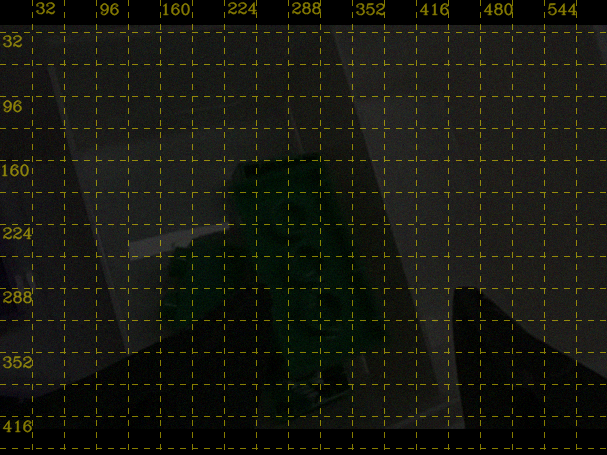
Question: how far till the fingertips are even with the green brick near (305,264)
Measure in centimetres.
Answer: The forward offset of the green brick near (305,264) from the gripper's fingertips along the tool axis is 4.2cm.

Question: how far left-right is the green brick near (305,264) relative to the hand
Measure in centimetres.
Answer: Laterally, the green brick near (305,264) lies away from the gripper tips by 2.4cm to the left.

